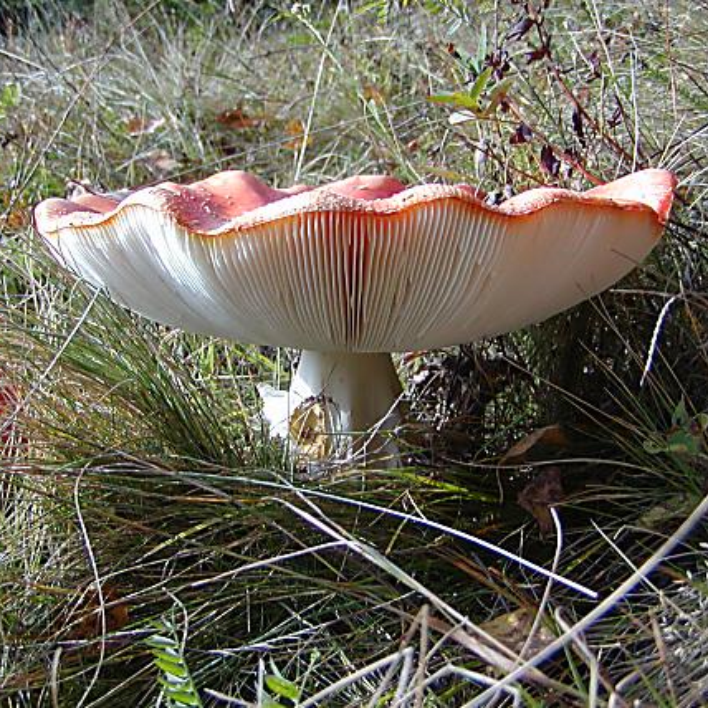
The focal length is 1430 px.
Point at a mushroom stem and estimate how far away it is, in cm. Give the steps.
Position in the image: (349, 402)
Endpoints: (300, 359), (397, 457)
Span in pixels = √((397 − 300)² + (457 − 359)²) = 138 px
Actual span ≈ 4.2 cm
Depth = focal length × actual span ÷ span in pixels = 1430 × 4.2 ÷ 138 = 43.5 cm
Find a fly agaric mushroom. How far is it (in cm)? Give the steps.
Position in the image: (353, 268)
Endpoints: (65, 263), (650, 248)
Span in pixels = √((650 − 65)² + (263 − 248)²) = 585 px
Actual span ≈ 15.2 cm
Depth = focal length × actual span ÷ span in pixels = 1430 × 15.2 ÷ 585 = 37.2 cm
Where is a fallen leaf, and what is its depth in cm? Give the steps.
Position in the image: (518, 631)
Endpoints: (480, 624), (553, 641)
Span in pixels = √((553 − 480)² + (641 − 624)²) = 75 px
Actual span ≈ 1.9 cm
Depth = focal length × actual span ÷ span in pixels = 1430 × 1.9 ÷ 75 = 36.2 cm
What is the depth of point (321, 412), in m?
0.439
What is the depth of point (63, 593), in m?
0.383
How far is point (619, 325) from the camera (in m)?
0.458
